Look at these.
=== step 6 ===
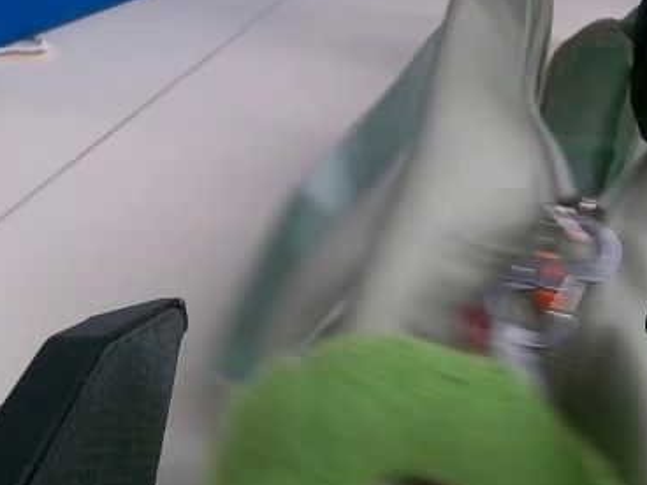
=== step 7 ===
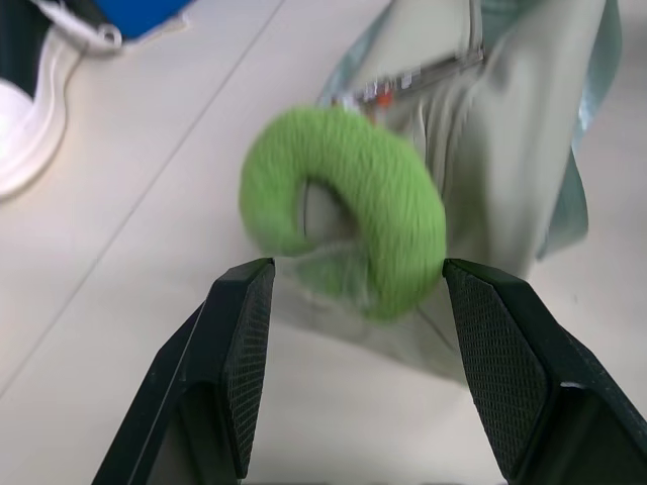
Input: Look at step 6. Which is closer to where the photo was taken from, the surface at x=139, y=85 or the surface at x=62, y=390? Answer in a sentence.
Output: Looking at the surface at x=139, y=85 and the surface at x=62, y=390, what sits nearer the lens is the surface at x=62, y=390.
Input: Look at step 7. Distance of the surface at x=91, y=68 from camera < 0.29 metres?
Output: no
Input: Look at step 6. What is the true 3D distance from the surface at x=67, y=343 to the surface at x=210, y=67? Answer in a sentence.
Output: The direct distance between the surface at x=67, y=343 and the surface at x=210, y=67 works out to 0.433 metres.
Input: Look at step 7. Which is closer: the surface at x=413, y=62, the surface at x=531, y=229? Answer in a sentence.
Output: Between the surface at x=413, y=62 and the surface at x=531, y=229, the lens is nearest to the surface at x=531, y=229.
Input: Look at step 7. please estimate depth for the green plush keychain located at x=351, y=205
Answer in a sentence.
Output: Looking through the camera, the green plush keychain located at x=351, y=205 is about 0.099 metres away.
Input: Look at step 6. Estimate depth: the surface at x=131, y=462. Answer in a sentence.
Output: The image puts the surface at x=131, y=462 at a depth of 0.077 metres.
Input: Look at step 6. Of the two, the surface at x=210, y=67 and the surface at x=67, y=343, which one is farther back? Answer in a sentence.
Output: Of the surface at x=210, y=67 and the surface at x=67, y=343, the more remote from the camera is the surface at x=210, y=67.
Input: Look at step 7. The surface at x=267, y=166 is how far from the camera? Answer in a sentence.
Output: The surface at x=267, y=166 sits 0.105 metres from the camera.
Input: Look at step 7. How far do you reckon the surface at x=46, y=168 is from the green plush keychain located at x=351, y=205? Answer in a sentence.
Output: As the crow flies, the surface at x=46, y=168 to the green plush keychain located at x=351, y=205 is 0.383 metres.
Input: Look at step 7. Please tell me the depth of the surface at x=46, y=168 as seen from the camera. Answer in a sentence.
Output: From the lens, the surface at x=46, y=168 is about 0.367 metres away.
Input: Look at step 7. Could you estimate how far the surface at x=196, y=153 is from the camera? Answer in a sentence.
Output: The depth at the surface at x=196, y=153 is 0.341 metres.
